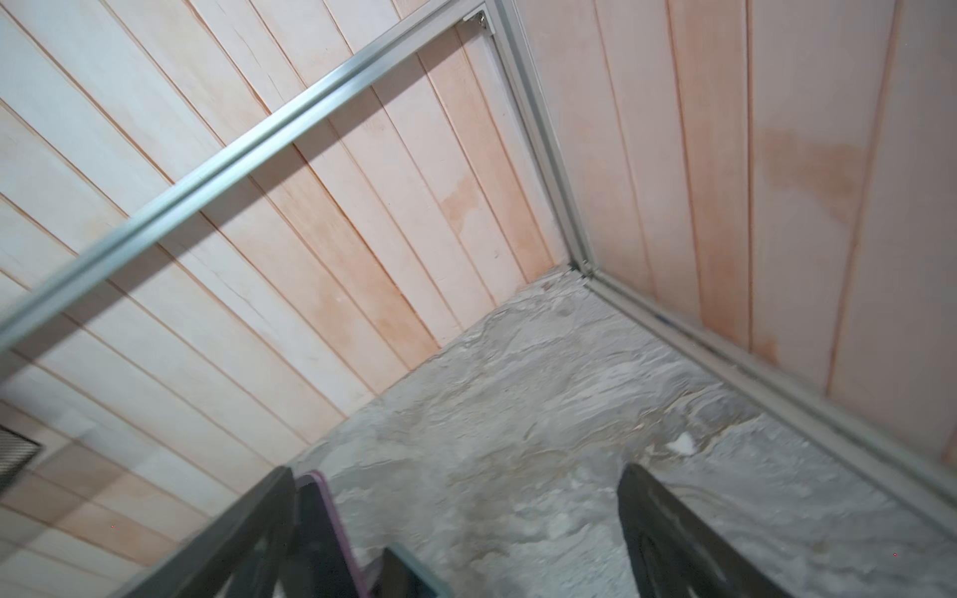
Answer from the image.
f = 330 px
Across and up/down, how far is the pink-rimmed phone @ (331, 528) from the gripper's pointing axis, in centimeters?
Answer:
10.0 cm to the left, then 20.2 cm down
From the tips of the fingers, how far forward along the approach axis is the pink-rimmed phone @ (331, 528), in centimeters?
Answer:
approx. 10.5 cm
